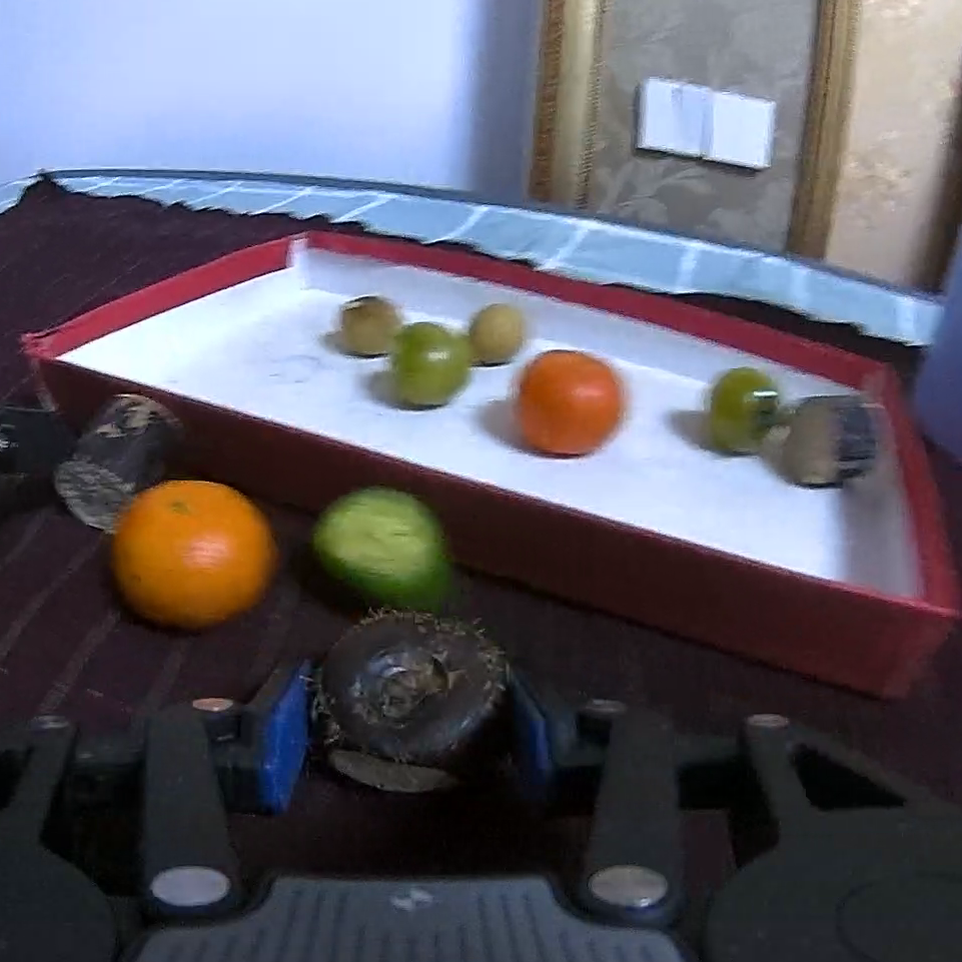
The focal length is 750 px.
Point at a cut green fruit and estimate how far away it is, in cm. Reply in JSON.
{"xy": [374, 540], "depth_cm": 18.8}
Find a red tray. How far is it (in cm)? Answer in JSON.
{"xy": [836, 585], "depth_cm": 16.2}
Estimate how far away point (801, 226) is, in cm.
84.1
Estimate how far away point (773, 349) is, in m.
0.31
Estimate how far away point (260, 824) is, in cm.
14.5
